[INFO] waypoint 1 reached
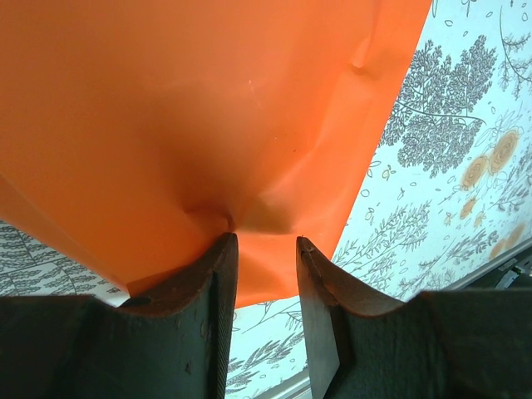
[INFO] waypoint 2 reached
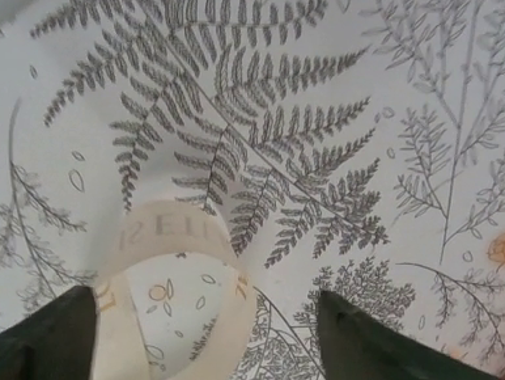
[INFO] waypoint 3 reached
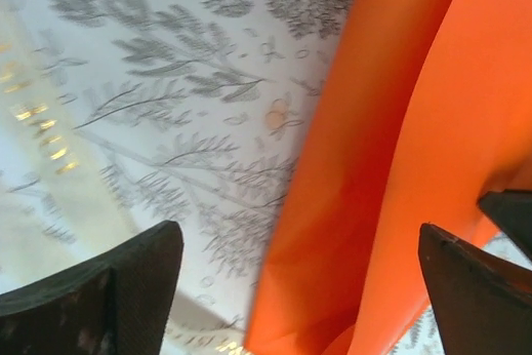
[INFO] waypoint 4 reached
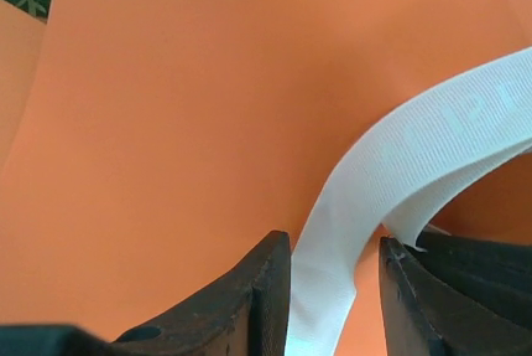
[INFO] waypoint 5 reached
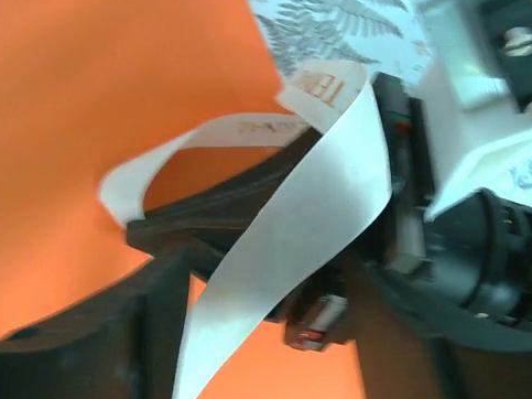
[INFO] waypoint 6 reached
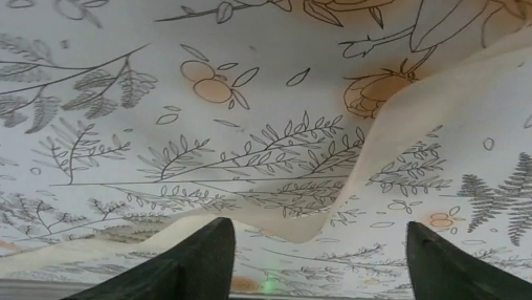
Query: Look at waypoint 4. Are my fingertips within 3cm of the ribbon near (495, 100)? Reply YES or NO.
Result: NO.
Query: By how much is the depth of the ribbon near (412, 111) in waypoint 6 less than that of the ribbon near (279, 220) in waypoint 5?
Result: 2.8cm.
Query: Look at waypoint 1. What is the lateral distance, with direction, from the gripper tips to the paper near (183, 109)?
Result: Left by 2.9cm.
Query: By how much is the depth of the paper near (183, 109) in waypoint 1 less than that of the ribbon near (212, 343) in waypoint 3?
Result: 12.3cm.
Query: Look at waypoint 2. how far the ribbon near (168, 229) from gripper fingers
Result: Around 3.8cm.
